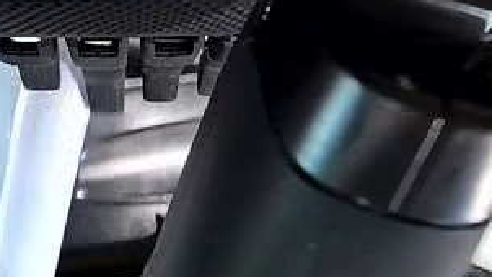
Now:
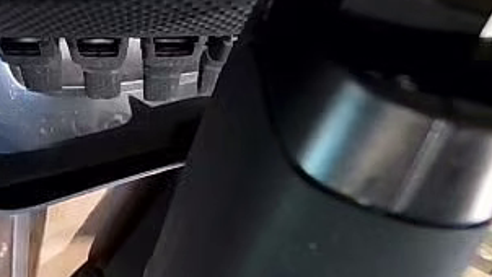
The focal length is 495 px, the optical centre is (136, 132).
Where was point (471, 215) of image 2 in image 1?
on the gripper
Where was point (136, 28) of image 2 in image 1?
on the gripper
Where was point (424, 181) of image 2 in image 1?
on the gripper
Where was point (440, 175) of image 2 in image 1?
on the gripper
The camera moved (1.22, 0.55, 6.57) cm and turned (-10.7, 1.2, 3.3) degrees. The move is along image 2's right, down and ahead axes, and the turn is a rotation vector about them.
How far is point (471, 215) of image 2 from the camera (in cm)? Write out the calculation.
Match in image 1: it moves with the camera, so can't triangulate
Estimated depth: about 5.4 cm
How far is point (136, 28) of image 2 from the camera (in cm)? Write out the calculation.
Match in image 1: it moves with the camera, so can't triangulate
Estimated depth: about 8.9 cm
